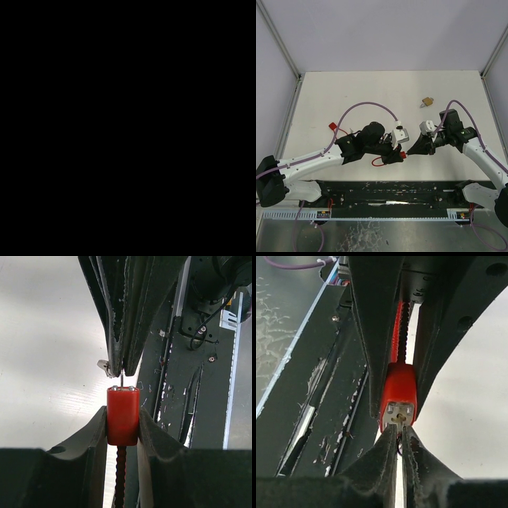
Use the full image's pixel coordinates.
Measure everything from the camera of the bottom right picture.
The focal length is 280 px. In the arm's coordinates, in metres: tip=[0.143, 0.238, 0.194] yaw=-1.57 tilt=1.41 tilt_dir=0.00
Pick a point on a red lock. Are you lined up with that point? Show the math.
Red lock: at (400, 391)
Spot straight below the gripper: (408, 500)
Offset right in the image ≈ 0.001 m
Offset up in the image ≈ 0.019 m
Image right, in the arm's axes = (cos(yaw), sin(yaw)) = (cos(-1.57), sin(-1.57)) = (0.001, -1.000)
Image up, in the arm's axes = (-sin(yaw), cos(yaw)) = (1.000, 0.001)
Move = offset right × image right + offset up × image up = 0.001 × (0.001, -1.000) + 0.019 × (1.000, 0.001) = (0.019, -0.001) m
Target = tip + move = (0.143, 0.238) + (0.019, -0.001) = (0.162, 0.237) m
Length of the move = √(0.019² + (-0.001)²) = 0.019 m
Lined up (within 0.02 m)? 0.019 < 0.02, so yes
